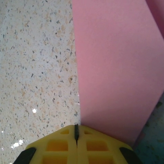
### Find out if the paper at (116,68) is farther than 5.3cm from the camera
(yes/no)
yes

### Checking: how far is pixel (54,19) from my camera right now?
approximately 10.6cm

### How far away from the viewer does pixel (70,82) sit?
approximately 9.9cm

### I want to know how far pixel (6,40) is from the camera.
approximately 15.1cm

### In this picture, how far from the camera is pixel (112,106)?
approximately 7.9cm

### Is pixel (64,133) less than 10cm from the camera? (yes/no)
yes

